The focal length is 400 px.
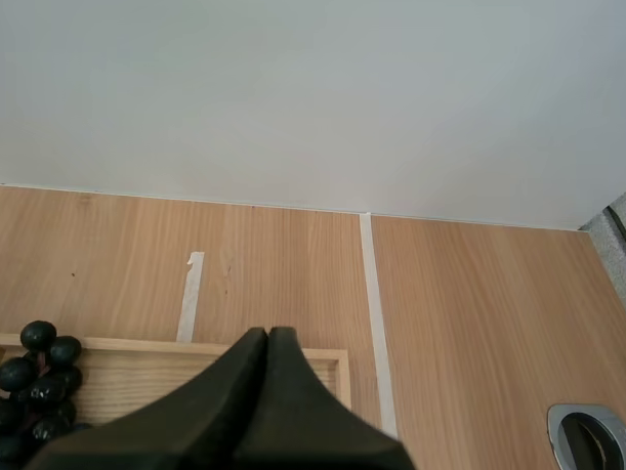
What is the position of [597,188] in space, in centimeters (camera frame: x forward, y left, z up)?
(39.6, -28.8, 4.7)

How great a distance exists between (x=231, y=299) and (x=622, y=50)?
34.8 cm

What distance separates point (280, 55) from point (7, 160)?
10.44 inches

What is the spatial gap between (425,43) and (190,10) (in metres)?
0.152

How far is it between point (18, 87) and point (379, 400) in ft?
1.180

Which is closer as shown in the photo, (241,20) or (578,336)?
(241,20)

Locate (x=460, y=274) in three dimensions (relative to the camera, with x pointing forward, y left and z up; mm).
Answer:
(397, -148, -40)

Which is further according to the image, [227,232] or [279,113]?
[227,232]

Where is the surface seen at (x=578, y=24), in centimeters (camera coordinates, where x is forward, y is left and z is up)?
(25.5, -17.2, 13.7)

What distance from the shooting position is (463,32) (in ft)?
0.844

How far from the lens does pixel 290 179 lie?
14.81 inches

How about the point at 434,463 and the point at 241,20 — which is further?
the point at 434,463

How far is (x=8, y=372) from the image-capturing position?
247 mm

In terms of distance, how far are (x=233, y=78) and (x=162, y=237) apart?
166 mm

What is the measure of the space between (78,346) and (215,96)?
202 millimetres

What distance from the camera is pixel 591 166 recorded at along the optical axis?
36.9 centimetres

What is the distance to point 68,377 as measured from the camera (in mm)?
266

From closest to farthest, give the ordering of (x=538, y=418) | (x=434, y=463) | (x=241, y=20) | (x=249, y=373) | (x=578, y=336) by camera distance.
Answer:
(x=249, y=373)
(x=241, y=20)
(x=434, y=463)
(x=538, y=418)
(x=578, y=336)

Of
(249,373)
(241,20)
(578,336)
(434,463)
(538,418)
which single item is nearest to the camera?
(249,373)

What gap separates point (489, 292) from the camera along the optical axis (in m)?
0.390

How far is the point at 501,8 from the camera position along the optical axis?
0.804 feet

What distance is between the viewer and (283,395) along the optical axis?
0.074 metres

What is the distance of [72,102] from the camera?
29.8cm
